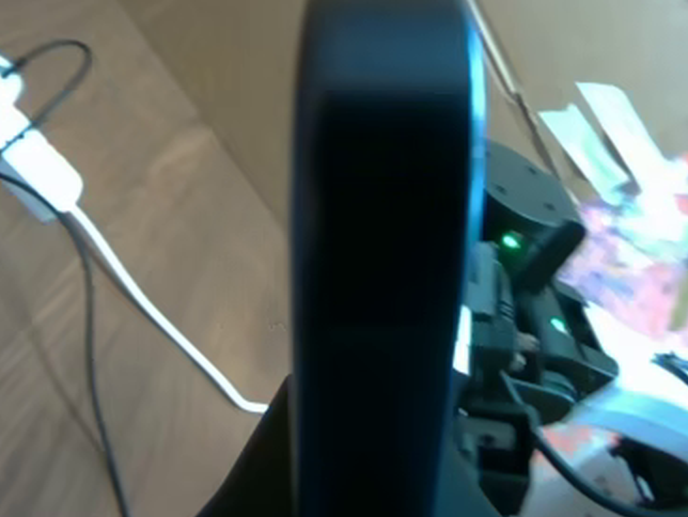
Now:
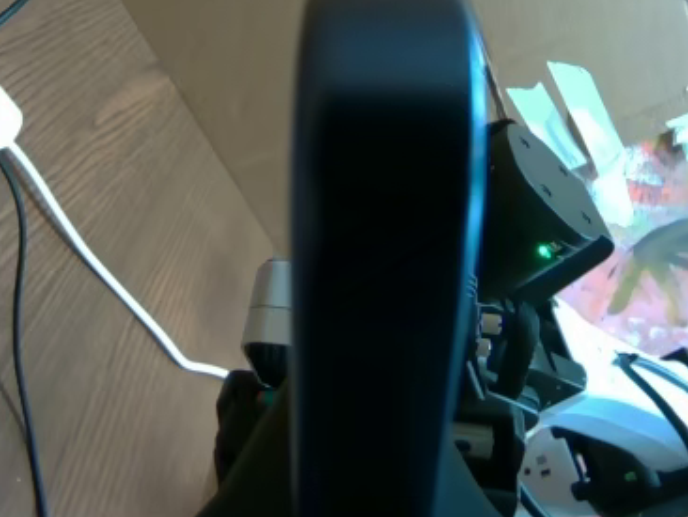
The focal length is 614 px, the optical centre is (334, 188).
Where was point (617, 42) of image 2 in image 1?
[646, 58]
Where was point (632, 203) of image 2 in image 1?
[681, 217]
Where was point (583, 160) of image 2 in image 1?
[624, 178]
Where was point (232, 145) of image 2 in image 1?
[275, 190]
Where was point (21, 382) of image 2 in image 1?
[93, 430]
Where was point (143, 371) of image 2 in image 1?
[205, 414]
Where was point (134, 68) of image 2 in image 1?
[178, 124]
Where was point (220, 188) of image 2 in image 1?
[267, 232]
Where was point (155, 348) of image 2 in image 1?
[214, 391]
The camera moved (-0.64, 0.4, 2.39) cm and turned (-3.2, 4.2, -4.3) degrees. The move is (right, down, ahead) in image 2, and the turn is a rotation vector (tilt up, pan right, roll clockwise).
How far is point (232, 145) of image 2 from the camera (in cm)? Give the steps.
Match in image 1: (275, 190)
Lens distortion: small
Without the rotation = (275, 190) rotated by (3.2, -4.2, 4.3) degrees = (230, 149)
Parallax in y = 149 - 145 = 4 px, too small to triangulate
Estimated depth ≈ 96.6 cm
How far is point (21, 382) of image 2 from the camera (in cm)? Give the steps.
Match in image 1: (93, 430)
Lens distortion: small
Without the rotation = (93, 430) rotated by (3.2, -4.2, 4.3) degrees = (28, 378)
Parallax in x = 28 - 21 = 7 px, too small to triangulate
Estimated depth ≈ 46.6 cm
